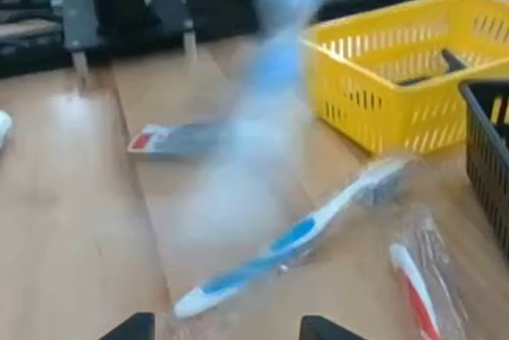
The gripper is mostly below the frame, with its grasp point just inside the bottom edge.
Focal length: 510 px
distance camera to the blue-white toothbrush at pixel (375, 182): 27.4cm
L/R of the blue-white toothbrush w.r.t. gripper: right
